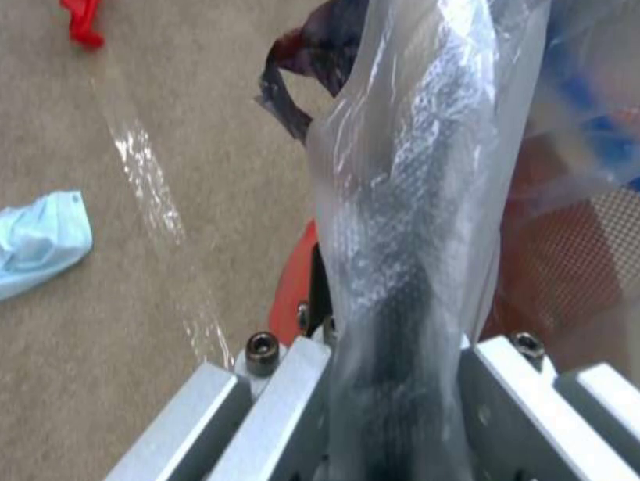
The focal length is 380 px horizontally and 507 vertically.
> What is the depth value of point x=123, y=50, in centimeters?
58.6 centimeters
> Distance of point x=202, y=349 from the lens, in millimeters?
465 millimeters
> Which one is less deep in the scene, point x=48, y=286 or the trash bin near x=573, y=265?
The trash bin near x=573, y=265
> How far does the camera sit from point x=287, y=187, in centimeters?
56.2 centimeters
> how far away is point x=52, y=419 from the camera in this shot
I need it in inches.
16.2 inches
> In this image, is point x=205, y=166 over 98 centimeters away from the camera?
No
